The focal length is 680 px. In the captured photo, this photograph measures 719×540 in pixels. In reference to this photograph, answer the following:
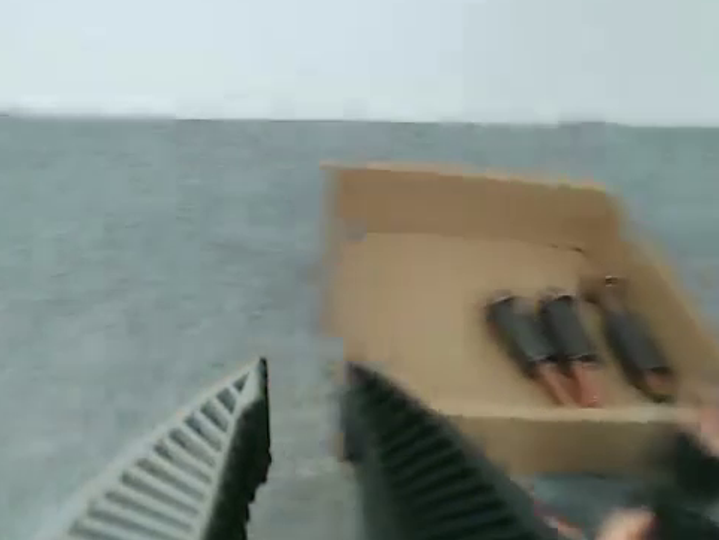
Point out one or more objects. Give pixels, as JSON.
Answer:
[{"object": "box", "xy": [463, 197]}]

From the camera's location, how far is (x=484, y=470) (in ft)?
0.27

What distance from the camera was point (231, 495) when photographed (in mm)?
97

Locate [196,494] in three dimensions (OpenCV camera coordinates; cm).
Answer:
(-2.1, 2.9, 8.8)

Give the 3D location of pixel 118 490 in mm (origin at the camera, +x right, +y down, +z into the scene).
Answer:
(-31, 29, 87)

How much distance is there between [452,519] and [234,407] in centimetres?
4.3

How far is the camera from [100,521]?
0.08m

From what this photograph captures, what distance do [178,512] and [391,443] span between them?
29 mm

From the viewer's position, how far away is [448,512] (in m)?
0.08

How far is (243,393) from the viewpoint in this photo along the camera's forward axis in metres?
0.11

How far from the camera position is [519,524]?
0.07 metres

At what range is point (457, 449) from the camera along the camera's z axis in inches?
3.43

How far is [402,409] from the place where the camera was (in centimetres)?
10.0
